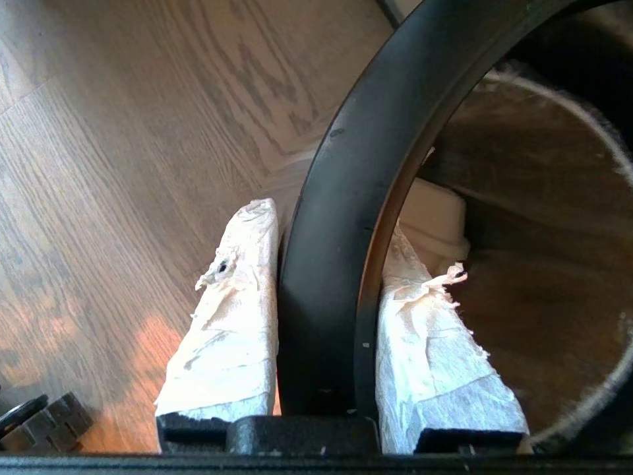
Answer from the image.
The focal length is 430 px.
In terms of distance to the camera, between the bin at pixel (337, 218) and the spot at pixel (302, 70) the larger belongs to the spot at pixel (302, 70).
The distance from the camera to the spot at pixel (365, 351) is 96mm.
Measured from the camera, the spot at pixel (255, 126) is 530mm away.
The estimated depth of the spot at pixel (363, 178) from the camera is 94mm.
